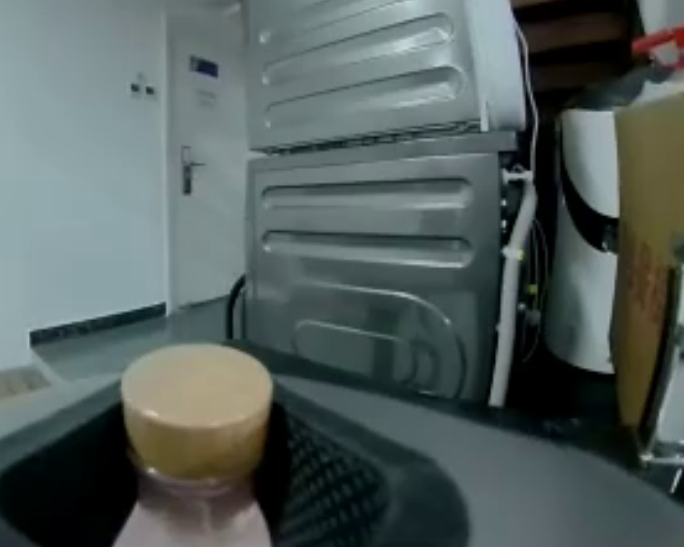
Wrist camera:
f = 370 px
If I'm looking through this camera, how far away is pixel (26, 11)?
45.0 inches
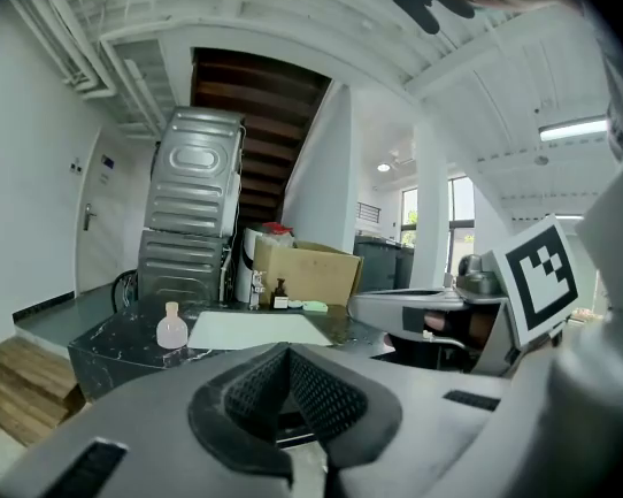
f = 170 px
If I'm looking through this camera, how far away is pixel (285, 260)?
32.2 inches
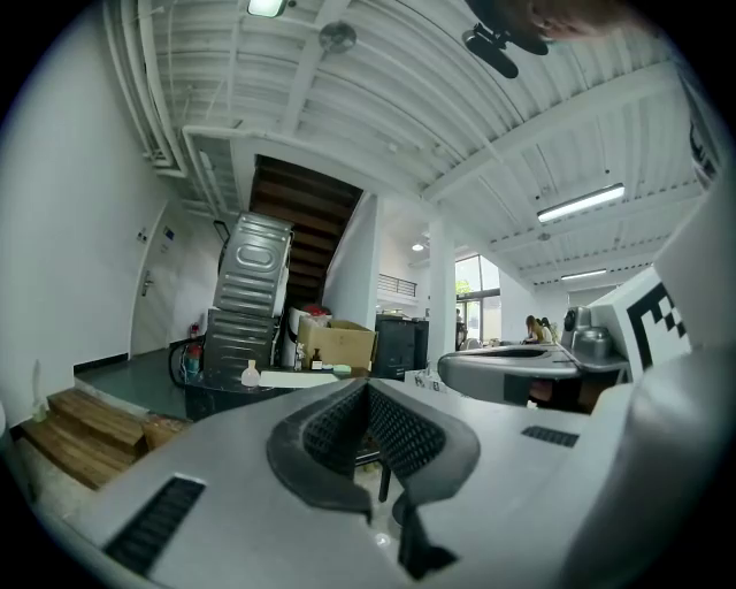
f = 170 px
If I'm looking through this camera, how far away is the bottle at (250, 373)?
24.2 inches
